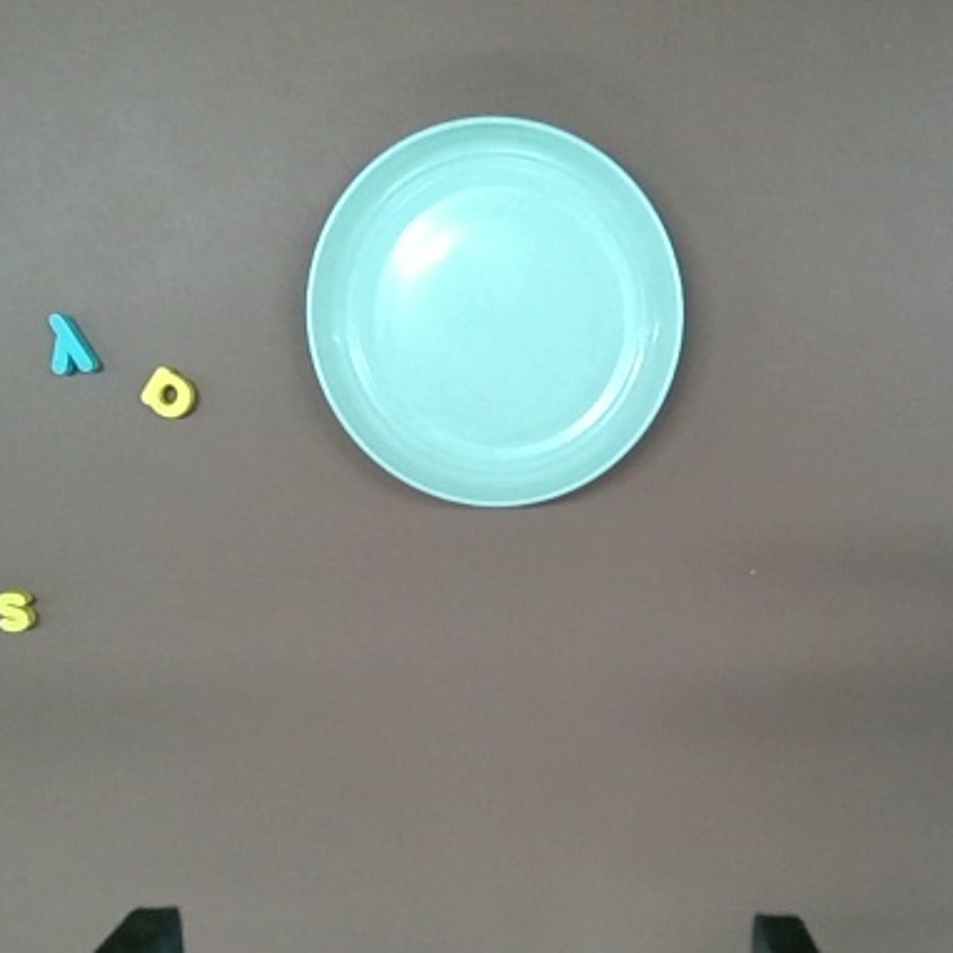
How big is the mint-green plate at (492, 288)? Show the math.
True span ≈ 20.0 cm
Edge pixels: (495, 118), (495, 505)
Apparent span = 505 − 118 = 387 px
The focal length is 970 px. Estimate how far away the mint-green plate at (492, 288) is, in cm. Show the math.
Distance from the camera = focal length × true span / apparent span = 970 × 20.0 / 387 = 50.1 cm
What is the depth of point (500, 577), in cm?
57.3
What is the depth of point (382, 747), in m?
0.60
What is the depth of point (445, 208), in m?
0.51
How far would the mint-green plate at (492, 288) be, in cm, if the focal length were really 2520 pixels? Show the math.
Distance from the camera = focal length × true span / apparent span = 2520 × 20.0 / 387 = 130.2 cm
